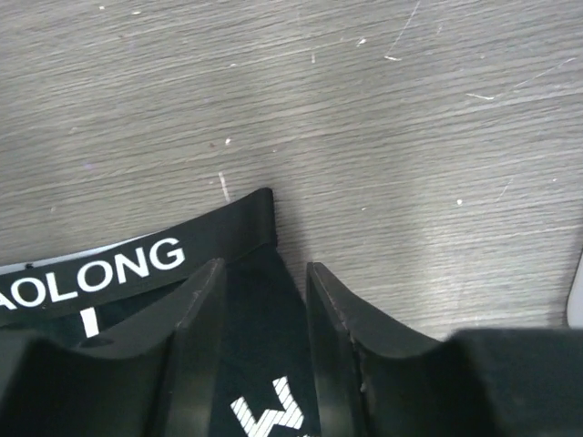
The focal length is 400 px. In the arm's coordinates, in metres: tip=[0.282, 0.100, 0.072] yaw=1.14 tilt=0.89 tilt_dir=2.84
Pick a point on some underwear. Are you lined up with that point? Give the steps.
Underwear: pixel (65, 296)
Where the gripper would land, going straight down: (282, 258)
Gap right in the image ≈ -0.126 m
Gap up in the image ≈ -0.024 m
Image right, in the arm's axes = (cos(yaw), sin(yaw)) = (cos(1.14), sin(1.14)) = (0.418, 0.909)
Image up, in the arm's axes = (-sin(yaw), cos(yaw)) = (-0.909, 0.418)
Move = gap right × image right + gap up × image up = -0.126 × (0.418, 0.909) + (-0.024) × (-0.909, 0.418) = (-0.031, -0.125) m
Goal = tip + move = (0.282, 0.100) + (-0.031, -0.125) = (0.251, -0.025) m
Distance to move = √((-0.031)² + (-0.125)²) = 0.129 m
Lined up (within 0.02 m)? 0.129 ≥ 0.02, so no
